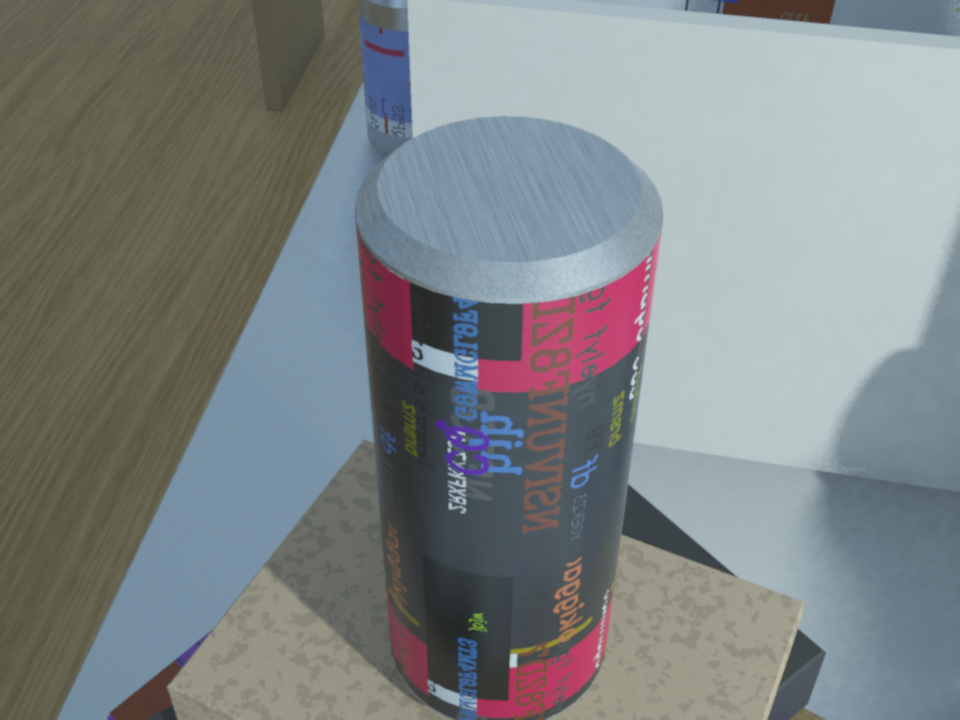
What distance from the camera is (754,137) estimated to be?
445 mm

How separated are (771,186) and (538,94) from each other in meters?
0.10

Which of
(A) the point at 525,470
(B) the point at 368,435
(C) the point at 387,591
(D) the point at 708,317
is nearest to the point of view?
(A) the point at 525,470

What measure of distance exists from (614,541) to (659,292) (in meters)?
0.28

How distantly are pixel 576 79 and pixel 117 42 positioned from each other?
251.6 cm

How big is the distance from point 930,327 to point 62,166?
212.0cm

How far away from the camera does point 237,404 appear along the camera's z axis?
586mm

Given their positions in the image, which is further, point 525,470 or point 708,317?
point 708,317

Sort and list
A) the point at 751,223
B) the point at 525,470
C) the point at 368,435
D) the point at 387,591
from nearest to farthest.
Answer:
the point at 525,470 < the point at 387,591 < the point at 751,223 < the point at 368,435

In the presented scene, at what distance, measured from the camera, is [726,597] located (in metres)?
0.29

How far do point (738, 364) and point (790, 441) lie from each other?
0.175ft

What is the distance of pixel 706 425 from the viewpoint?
1.801 ft

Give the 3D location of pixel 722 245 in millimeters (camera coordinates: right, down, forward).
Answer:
(102, -48, 480)

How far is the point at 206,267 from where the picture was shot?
2052mm

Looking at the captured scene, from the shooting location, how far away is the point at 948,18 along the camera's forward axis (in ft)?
1.79

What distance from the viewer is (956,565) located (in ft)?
1.68

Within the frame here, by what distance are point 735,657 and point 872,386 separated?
26.5 centimetres

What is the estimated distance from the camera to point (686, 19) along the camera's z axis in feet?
1.39

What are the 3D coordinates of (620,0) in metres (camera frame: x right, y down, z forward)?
(0.070, -0.180, 0.574)

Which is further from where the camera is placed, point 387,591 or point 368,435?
point 368,435

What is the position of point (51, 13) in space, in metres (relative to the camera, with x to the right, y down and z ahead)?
(-1.056, -0.854, 2.821)

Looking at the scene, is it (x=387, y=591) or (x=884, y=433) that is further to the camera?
(x=884, y=433)

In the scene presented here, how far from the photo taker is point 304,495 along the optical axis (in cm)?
54.0
